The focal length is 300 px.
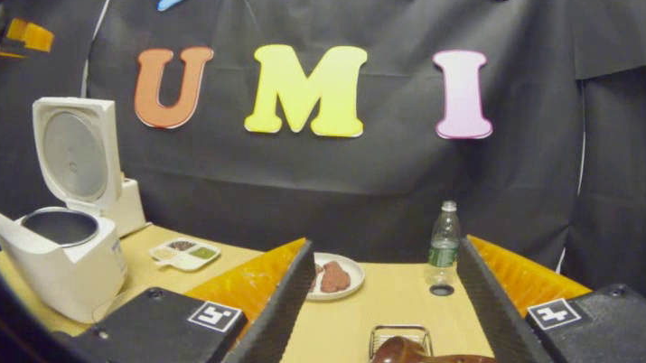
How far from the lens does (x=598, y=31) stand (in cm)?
47.1

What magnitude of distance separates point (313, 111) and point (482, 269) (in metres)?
0.777

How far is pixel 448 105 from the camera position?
0.753 m

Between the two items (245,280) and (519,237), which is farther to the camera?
(519,237)

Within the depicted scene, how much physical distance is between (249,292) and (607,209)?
97.2 centimetres

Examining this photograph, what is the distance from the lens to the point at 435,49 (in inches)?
29.24

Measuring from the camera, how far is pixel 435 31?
726mm

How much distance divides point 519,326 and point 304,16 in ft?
3.191

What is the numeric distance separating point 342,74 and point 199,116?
0.476 m

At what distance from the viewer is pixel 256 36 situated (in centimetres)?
80.4

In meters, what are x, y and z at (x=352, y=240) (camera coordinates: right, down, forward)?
(0.084, 0.207, 0.870)

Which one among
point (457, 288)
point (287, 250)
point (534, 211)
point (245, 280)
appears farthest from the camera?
point (534, 211)

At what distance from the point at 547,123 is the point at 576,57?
1.040 feet

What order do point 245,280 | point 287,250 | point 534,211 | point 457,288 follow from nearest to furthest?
point 245,280
point 287,250
point 457,288
point 534,211

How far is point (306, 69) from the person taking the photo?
814mm

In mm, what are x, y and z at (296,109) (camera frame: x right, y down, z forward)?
(-82, -236, 833)

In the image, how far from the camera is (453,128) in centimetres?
76.1

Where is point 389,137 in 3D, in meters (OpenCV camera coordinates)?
(0.191, -0.141, 0.804)

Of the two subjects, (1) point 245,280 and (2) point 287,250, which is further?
(2) point 287,250

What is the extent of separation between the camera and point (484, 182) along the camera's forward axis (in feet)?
2.535

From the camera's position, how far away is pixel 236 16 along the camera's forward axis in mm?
786

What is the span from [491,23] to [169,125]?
111.6 centimetres

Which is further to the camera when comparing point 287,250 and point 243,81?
point 243,81
